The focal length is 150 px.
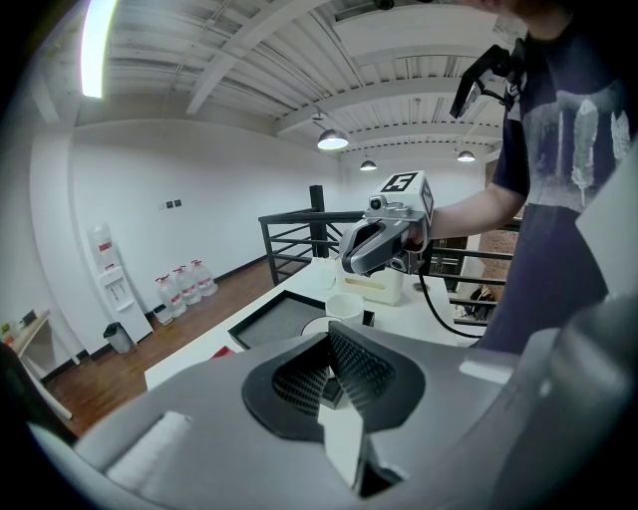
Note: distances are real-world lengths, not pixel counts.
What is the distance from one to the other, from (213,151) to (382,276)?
9.300ft

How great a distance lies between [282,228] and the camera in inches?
117.82

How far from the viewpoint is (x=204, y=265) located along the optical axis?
1.953 meters

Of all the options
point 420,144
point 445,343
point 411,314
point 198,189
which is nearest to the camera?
point 445,343

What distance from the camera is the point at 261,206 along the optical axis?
2.644 meters

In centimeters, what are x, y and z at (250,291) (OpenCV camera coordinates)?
(-99.4, 53.8, 192.8)

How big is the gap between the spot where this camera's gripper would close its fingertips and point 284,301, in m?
0.405

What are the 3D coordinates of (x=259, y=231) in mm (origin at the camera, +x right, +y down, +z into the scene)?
(-1180, -393, 2681)

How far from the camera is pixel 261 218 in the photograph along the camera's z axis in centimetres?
142.3

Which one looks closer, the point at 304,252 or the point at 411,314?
the point at 411,314

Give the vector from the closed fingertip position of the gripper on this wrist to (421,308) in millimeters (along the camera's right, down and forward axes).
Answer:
(279, 110, 270)

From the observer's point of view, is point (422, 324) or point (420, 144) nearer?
point (422, 324)

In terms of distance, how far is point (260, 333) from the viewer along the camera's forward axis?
0.348 meters

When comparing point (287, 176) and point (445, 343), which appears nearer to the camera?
point (445, 343)

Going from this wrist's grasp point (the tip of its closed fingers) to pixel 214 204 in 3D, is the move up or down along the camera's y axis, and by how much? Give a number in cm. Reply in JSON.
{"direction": "up", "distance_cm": 79.4}

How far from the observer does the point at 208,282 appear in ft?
6.026

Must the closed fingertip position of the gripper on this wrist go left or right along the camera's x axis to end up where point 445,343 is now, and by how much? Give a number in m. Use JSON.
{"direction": "right", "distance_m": 0.272}

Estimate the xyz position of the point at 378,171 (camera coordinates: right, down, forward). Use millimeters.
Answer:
(1649, -2404, 4015)

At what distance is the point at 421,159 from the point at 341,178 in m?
2.497

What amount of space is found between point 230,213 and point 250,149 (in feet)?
4.021

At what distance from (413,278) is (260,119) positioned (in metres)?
3.523

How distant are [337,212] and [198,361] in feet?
3.323

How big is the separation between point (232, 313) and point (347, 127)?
393.2 centimetres

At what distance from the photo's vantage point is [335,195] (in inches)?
177.79

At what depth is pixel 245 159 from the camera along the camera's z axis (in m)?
2.219

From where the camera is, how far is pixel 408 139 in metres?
3.221

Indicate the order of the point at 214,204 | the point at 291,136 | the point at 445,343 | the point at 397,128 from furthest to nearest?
1. the point at 291,136
2. the point at 397,128
3. the point at 214,204
4. the point at 445,343
